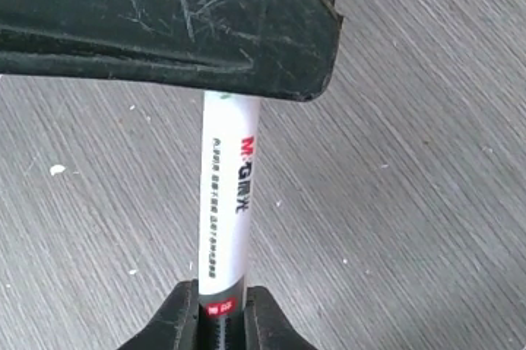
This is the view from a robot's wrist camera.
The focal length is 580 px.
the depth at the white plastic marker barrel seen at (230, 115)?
97 mm
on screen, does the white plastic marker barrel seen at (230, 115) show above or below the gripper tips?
above
